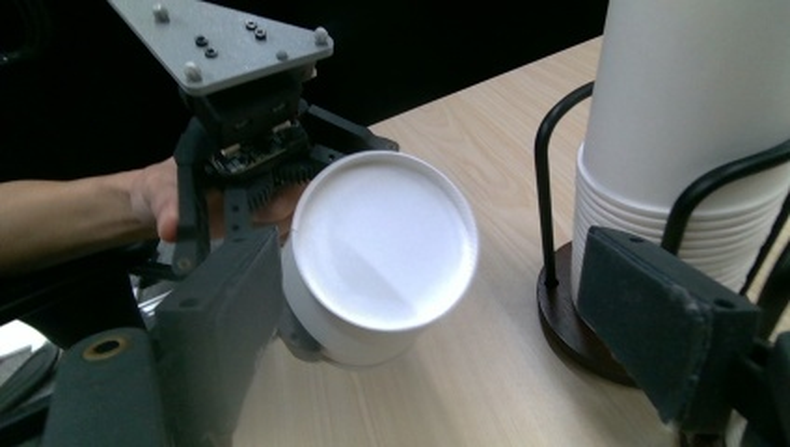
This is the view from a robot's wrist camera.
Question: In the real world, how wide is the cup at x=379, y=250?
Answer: 6.8 centimeters

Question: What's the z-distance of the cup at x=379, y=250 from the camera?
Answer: 11.6 centimeters

